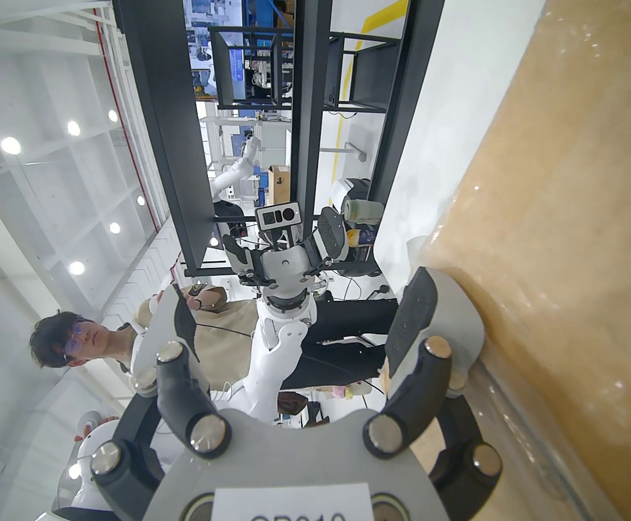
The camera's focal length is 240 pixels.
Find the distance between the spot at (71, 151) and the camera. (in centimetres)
About 321.4 centimetres.
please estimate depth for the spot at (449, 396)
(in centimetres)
About 7.2 centimetres.
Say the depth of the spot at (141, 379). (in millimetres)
About 71 millimetres.
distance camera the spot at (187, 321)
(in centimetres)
About 10.0 centimetres.
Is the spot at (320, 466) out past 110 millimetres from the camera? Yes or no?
No.
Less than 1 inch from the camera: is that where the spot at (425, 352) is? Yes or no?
No.
